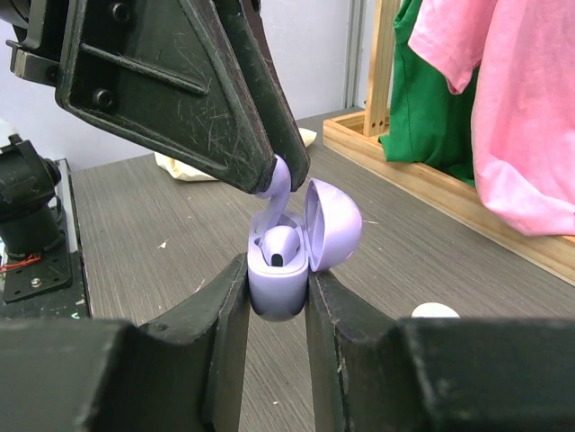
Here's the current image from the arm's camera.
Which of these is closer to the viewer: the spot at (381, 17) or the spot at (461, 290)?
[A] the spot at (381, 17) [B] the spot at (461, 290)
[B]
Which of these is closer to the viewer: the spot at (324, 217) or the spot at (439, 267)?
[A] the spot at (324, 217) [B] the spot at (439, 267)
[A]
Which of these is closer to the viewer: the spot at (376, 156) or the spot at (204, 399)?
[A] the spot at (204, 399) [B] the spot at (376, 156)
[A]
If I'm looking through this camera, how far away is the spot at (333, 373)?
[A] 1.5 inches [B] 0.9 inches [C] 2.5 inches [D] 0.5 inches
[C]
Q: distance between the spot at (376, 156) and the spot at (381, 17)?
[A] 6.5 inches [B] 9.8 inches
[B]
